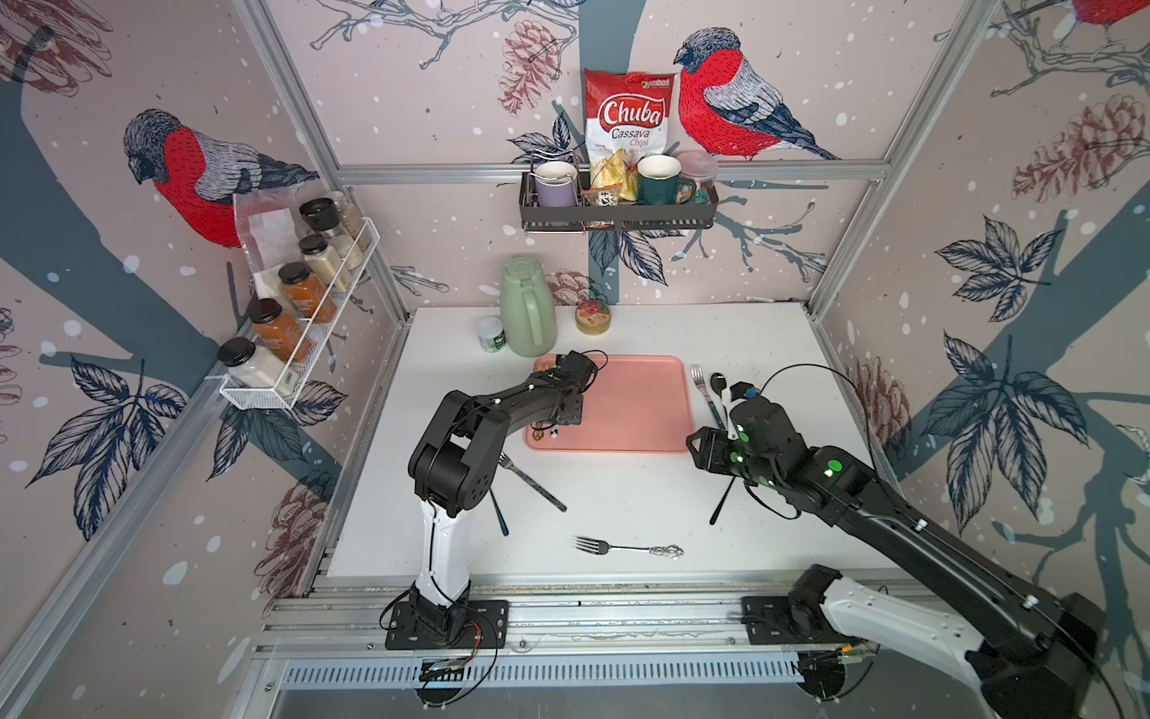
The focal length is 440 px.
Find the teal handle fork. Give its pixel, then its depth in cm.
(696, 371), 108.0 cm
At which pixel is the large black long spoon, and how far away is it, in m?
(713, 518), 0.863 m
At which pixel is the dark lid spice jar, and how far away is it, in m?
(321, 214), 0.797 m
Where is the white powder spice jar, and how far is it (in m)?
(253, 365), 0.610 m
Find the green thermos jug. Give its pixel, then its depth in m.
(528, 305), 0.958 m
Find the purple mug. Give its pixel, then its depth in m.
(554, 181), 0.802 m
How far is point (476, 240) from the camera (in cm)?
111.6
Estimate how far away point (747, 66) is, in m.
0.83
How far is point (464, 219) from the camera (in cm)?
107.7
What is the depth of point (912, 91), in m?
0.85
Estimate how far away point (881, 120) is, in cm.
89.3
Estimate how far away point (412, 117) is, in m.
0.90
